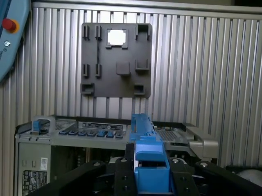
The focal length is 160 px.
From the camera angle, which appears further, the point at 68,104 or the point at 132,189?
the point at 68,104

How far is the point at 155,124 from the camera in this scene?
1.569 ft

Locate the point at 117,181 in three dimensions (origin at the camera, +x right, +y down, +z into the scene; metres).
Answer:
(-0.007, 0.045, 0.088)

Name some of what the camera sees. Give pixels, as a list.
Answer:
- disk [146, 135]

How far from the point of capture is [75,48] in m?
0.481

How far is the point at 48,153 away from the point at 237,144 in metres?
0.534

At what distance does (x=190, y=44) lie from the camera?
491 mm

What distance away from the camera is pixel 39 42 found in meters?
0.480

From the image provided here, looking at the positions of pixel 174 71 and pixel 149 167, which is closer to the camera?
pixel 149 167

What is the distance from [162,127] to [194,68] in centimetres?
20.5

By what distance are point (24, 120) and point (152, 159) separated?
0.505 metres

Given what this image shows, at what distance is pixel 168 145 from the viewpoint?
341 mm

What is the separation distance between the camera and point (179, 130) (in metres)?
0.450

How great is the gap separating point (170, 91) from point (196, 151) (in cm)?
20.7

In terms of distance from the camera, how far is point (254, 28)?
489 mm

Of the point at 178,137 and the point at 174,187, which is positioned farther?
the point at 178,137

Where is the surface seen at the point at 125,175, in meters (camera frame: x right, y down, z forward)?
(-0.003, 0.044, 0.094)

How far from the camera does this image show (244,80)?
492mm
